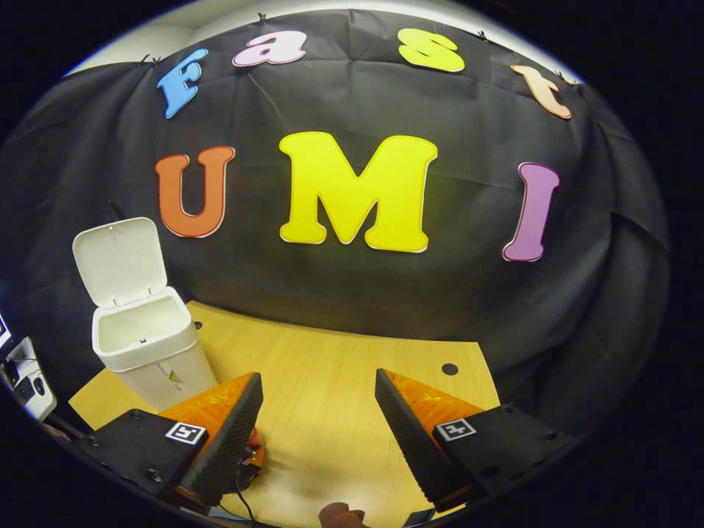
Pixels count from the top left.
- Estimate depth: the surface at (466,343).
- around 70.3 cm
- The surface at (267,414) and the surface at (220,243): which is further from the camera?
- the surface at (220,243)
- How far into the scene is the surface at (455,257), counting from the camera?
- around 54.2 cm
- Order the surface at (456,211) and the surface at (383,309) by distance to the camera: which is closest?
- the surface at (456,211)
